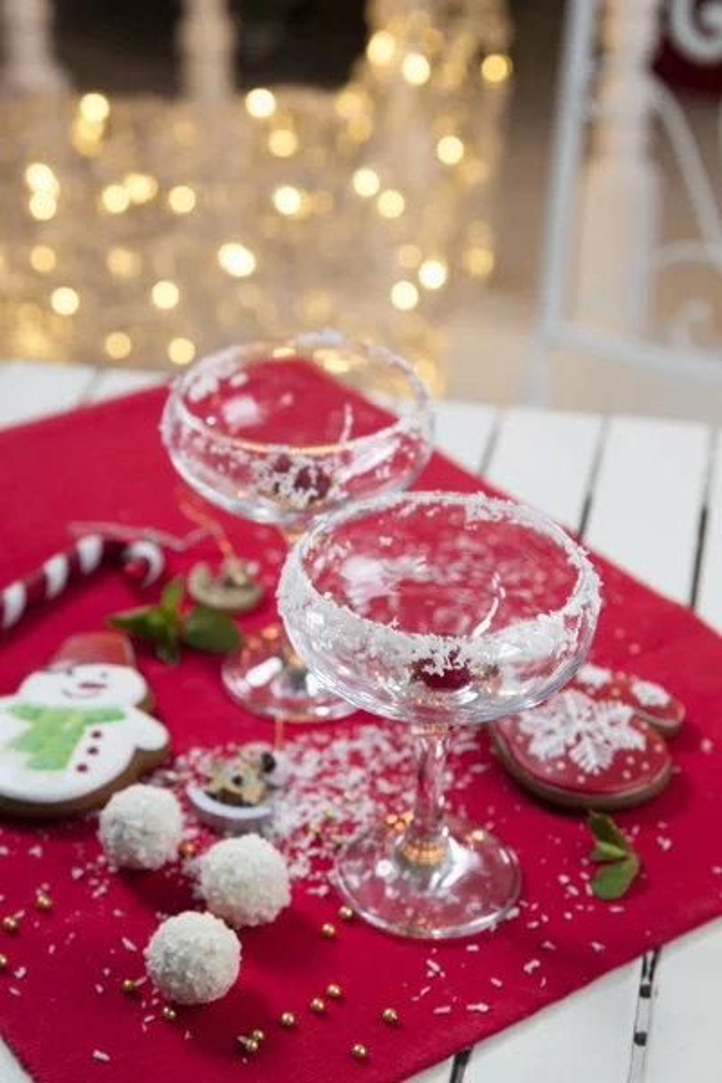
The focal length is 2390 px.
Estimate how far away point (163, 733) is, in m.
0.832
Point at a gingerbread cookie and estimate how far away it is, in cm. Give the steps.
Position in the image: (592, 742)
Opposite edges: (499, 757), (679, 726)
Apparent size = sqrt((679 - 499)^2 + (757 - 726)^2) = 183 px
Physical size: about 6.4 cm
Depth = focal length * physical size / apparent size = 2390 * 6.4 / 183 = 83.6 cm
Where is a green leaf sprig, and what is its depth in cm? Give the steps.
Position in the image: (179, 625)
Opposite edges: (111, 616), (240, 636)
Apparent size = sqrt((240 - 111)^2 + (636 - 616)^2) = 131 px
Physical size: about 4.9 cm
Depth = focal length * physical size / apparent size = 2390 * 4.9 / 131 = 89.4 cm
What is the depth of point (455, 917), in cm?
76.9
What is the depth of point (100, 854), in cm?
79.1
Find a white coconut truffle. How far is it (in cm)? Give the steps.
Position in the image: (194, 957)
Opposite edges: (148, 943), (237, 975)
Apparent size = sqrt((237 - 148)^2 + (975 - 943)^2) = 95 px
Physical size: about 2.9 cm
Depth = focal length * physical size / apparent size = 2390 * 2.9 / 95 = 73.0 cm
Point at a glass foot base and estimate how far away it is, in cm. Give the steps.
Position in the image: (430, 890)
Opposite edges: (338, 881), (520, 883)
Apparent size = sqrt((520 - 338)^2 + (883 - 881)^2) = 182 px
Physical size: about 6.0 cm
Depth = focal length * physical size / apparent size = 2390 * 6.0 / 182 = 78.8 cm
